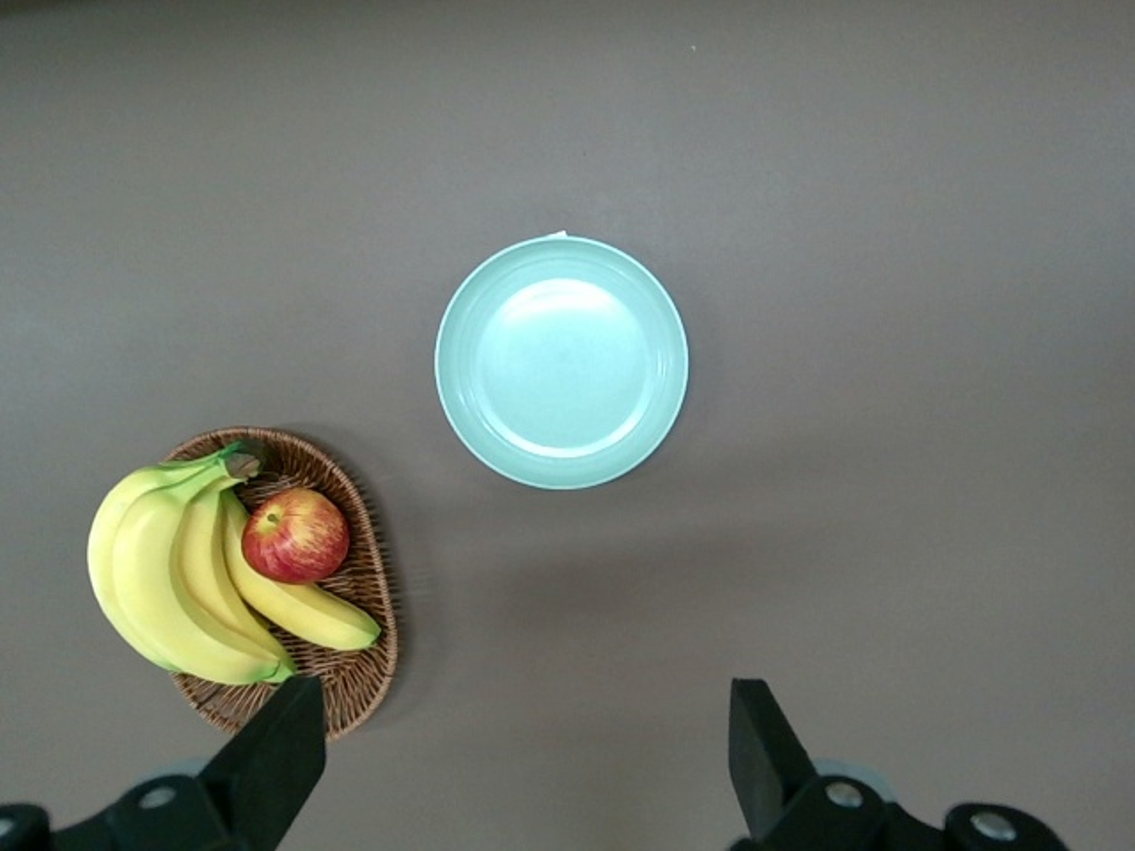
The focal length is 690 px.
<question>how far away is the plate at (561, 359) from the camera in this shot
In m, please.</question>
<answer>approx. 0.552 metres</answer>
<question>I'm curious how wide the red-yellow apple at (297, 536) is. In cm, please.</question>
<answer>approx. 7.7 centimetres</answer>
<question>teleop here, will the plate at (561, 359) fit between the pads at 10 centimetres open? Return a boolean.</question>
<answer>false</answer>
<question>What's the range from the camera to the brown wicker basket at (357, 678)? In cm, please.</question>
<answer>approx. 58.5 centimetres</answer>
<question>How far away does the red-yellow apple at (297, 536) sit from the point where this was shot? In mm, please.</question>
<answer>approx. 521 millimetres</answer>
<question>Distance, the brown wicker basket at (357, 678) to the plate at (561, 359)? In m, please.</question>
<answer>approx. 0.322 metres</answer>
